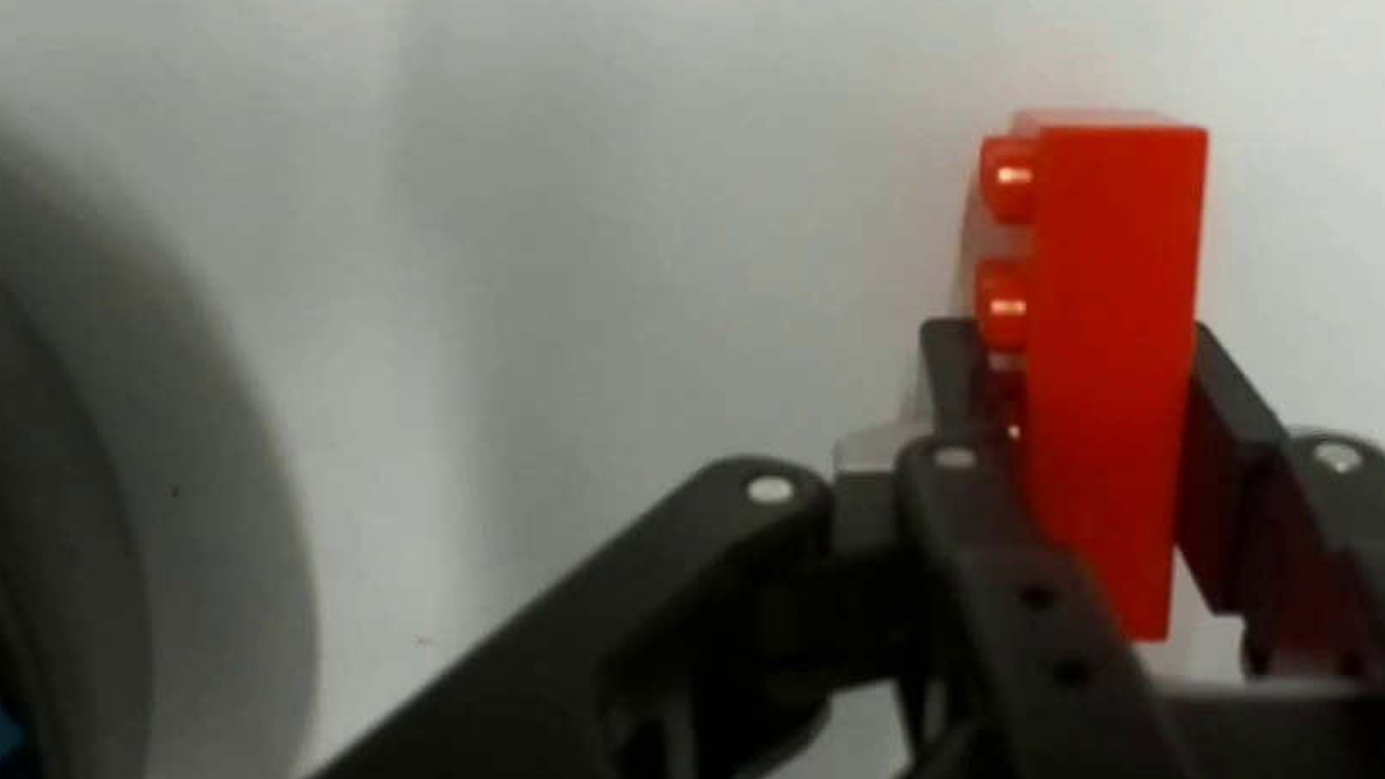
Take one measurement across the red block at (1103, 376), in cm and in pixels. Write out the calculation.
Actual size ≈ 2.4 cm
Edge pixels: (990, 369), (1189, 382)
Size in the image = √((1189 − 990)² + (382 − 369)²) = 199 px
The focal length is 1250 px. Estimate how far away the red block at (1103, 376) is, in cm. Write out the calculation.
Depth = focal length × actual size / size in the image = 1250 × 2.4 / 199 = 15.1 cm
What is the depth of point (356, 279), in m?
0.17
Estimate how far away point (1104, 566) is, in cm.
15.4
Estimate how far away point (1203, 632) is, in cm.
19.5
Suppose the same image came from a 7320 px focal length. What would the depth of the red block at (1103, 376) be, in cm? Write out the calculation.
Depth = focal length × actual size / size in the image = 7320 × 2.4 / 199 = 88.3 cm
